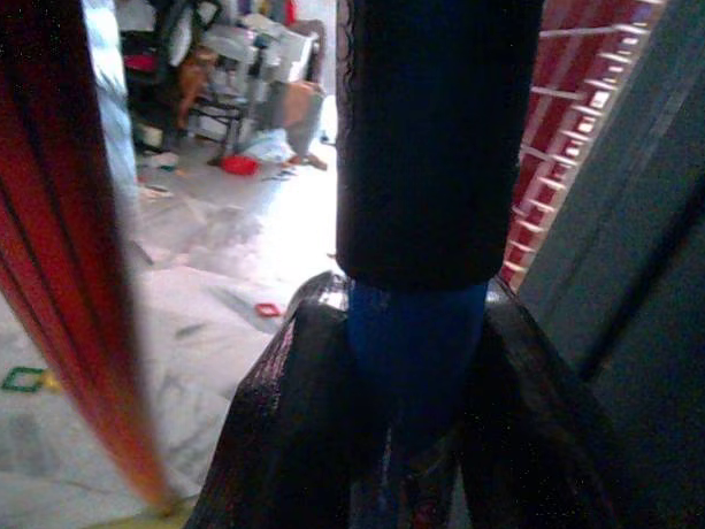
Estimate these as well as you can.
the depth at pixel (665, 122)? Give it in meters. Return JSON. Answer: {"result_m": 0.330}
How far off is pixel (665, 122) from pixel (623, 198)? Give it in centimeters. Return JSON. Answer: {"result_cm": 5.8}
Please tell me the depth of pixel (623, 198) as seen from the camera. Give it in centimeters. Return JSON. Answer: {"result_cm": 35.1}
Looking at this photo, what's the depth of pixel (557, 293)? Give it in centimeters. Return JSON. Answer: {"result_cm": 38.7}
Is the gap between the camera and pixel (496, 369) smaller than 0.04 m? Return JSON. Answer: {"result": false}
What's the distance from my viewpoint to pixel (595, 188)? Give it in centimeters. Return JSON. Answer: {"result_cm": 35.7}
